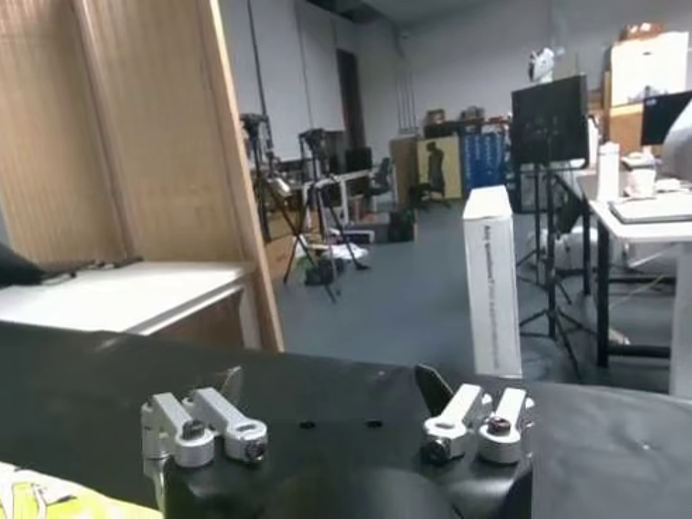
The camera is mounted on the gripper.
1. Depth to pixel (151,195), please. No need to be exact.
70in
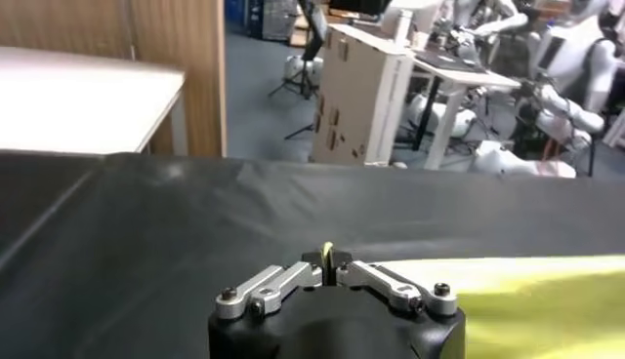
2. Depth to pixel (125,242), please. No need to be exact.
14in
